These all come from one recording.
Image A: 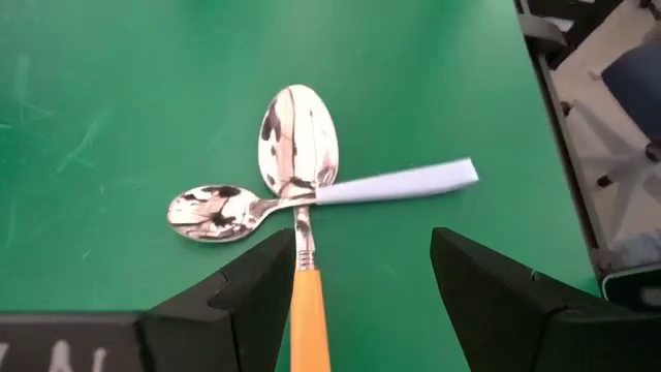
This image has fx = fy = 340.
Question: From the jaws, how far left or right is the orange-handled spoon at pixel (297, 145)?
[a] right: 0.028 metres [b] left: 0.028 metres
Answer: b

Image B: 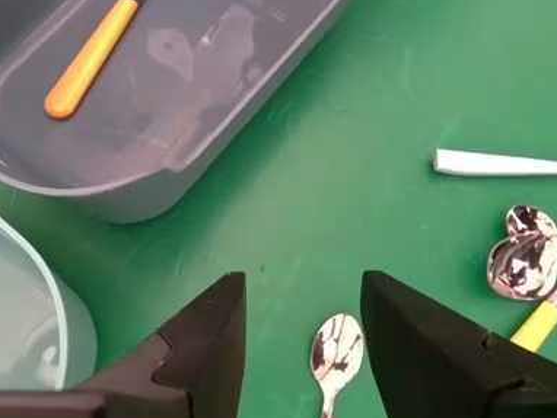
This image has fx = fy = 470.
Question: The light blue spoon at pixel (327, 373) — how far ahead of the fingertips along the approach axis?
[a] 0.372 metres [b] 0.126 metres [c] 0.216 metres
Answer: b

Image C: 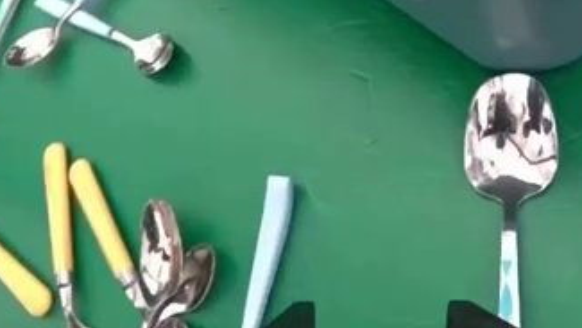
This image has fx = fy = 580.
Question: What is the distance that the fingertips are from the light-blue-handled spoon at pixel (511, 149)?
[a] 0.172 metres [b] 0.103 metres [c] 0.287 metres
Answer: a

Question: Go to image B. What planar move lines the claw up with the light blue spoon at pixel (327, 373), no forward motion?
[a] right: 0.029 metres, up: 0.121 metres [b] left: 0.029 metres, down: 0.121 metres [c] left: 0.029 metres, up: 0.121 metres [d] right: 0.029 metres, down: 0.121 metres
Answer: d

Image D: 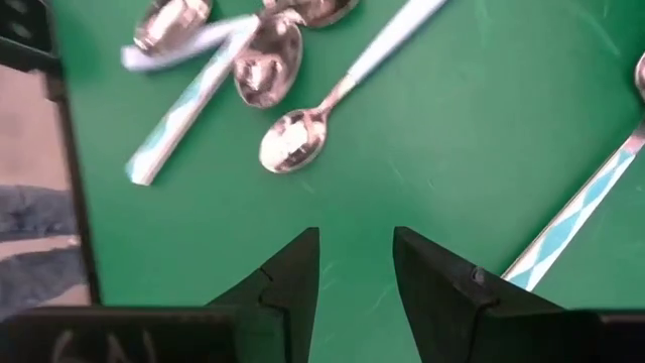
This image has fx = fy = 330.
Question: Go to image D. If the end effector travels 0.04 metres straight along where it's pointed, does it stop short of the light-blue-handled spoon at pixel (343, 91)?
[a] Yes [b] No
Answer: a

